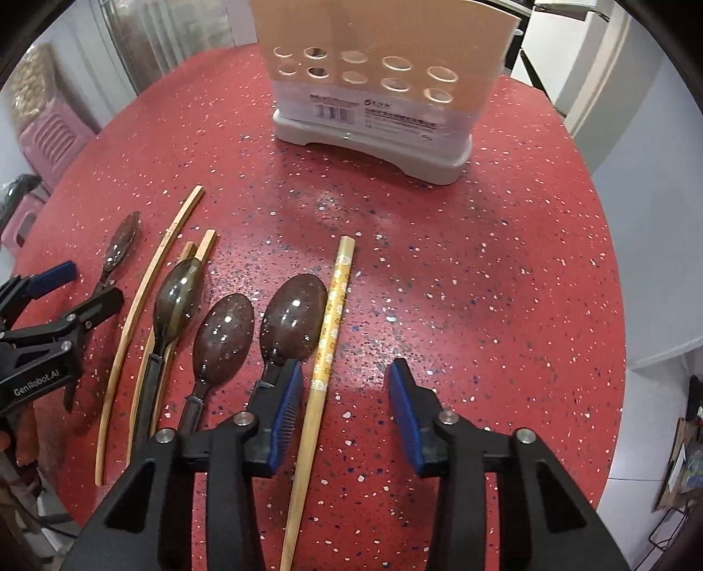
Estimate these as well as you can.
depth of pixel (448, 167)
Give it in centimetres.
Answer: 15 cm.
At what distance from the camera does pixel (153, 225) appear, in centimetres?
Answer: 17 cm.
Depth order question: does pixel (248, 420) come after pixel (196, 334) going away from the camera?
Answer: No.
